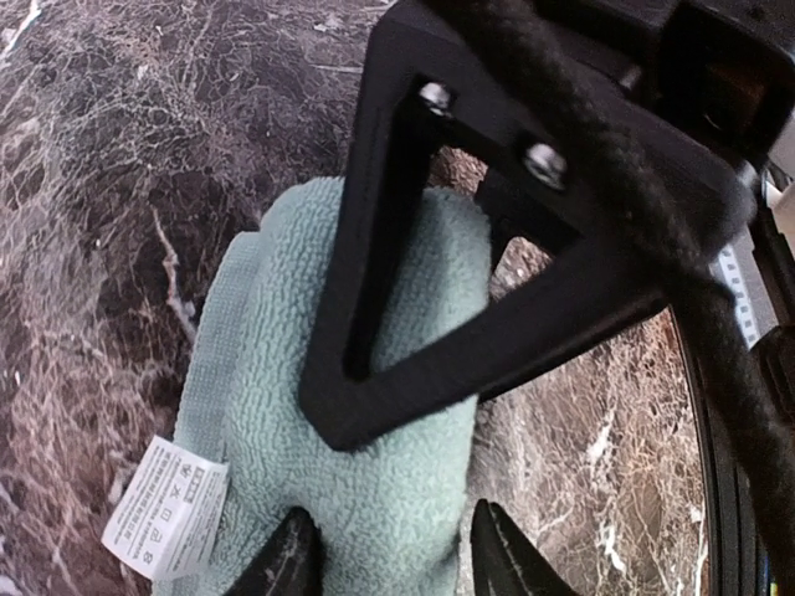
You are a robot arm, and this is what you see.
> Which way should the gripper drift, right or left, to bump into the white tag located at x=162, y=528?
Left.
> Which side should I shove the white tag located at x=162, y=528 from, left or right, so it slides out of the frame across the closer side edge?
Right.
